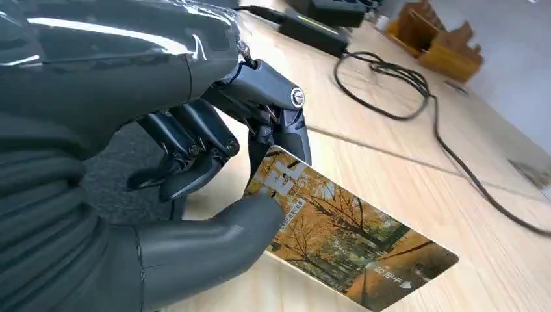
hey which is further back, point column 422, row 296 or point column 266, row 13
Point column 266, row 13.
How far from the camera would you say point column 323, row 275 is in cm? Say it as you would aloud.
Fifteen centimetres.
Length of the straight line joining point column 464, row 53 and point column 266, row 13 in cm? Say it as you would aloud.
Fifty-one centimetres.
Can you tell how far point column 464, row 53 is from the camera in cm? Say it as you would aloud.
Sixty-five centimetres.
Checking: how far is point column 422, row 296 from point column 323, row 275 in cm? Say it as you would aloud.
Six centimetres.
